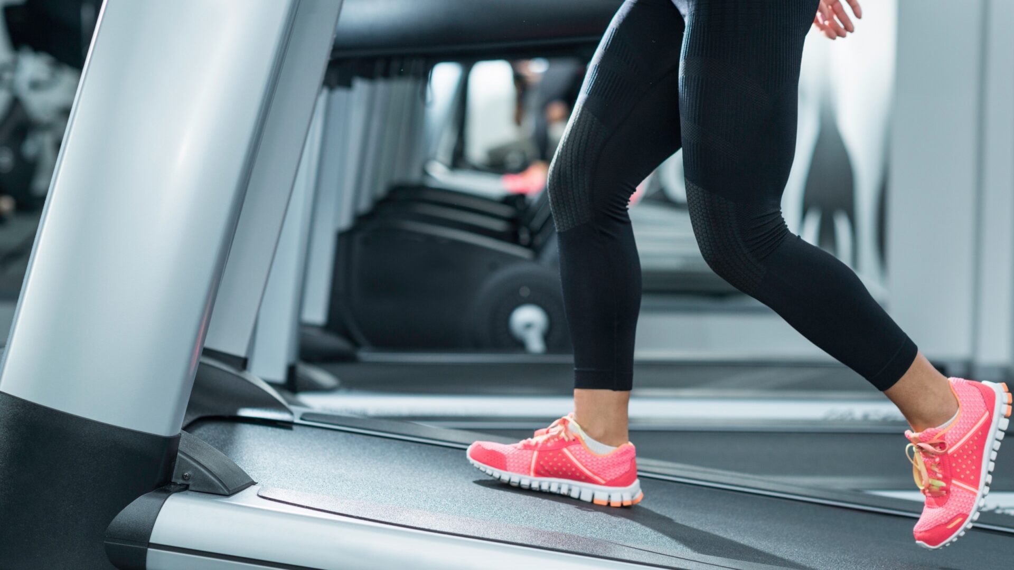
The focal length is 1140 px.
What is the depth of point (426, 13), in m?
2.347
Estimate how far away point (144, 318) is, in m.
1.441
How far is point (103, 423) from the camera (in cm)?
143.5
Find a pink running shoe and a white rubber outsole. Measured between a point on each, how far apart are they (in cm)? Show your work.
Pink running shoe: at (563, 466), depth ≈ 169.0 cm
White rubber outsole: at (568, 488), depth ≈ 170.5 cm
Gap in the image plane ≈ 3.7 cm
Depth gap = 170.5 - 169.0 = 1.5 cm
Distance = √(gap in the image plane² + depth gap²) = √(3.7² + 1.5²) = 4.0 cm
